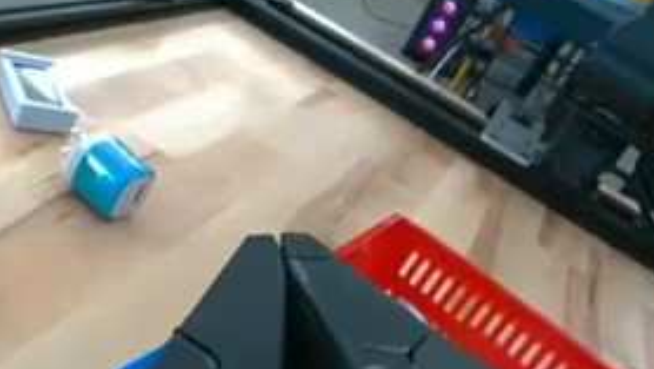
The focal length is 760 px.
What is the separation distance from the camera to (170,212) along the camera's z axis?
0.406 meters

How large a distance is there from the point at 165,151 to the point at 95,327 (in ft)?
0.554

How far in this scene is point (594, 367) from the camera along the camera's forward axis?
381mm

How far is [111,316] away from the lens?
0.319 m

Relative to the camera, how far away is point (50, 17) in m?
0.502

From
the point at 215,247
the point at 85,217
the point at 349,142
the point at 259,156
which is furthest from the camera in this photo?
the point at 349,142

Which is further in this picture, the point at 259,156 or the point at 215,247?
the point at 259,156

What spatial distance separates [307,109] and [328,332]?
56.2cm

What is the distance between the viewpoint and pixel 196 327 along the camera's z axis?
7.5 cm

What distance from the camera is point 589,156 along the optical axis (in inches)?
27.92

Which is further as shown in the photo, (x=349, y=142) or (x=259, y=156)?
(x=349, y=142)

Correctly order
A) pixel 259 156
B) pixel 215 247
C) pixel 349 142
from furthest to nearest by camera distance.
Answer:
pixel 349 142
pixel 259 156
pixel 215 247

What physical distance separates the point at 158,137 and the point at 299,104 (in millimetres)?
188

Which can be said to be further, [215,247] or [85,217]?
[215,247]

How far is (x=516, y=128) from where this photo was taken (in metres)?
0.794

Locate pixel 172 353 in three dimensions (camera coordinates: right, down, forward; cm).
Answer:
(-1.4, 1.5, 6.9)

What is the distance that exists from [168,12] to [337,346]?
0.622 m

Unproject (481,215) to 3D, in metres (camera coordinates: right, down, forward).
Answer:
(0.117, 0.023, 0.625)

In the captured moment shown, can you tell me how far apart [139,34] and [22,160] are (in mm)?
242

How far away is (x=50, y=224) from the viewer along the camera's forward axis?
346mm

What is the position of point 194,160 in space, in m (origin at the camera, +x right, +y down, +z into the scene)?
(-0.083, -0.015, 0.467)

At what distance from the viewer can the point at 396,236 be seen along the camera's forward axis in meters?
0.399

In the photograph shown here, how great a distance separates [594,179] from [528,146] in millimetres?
65
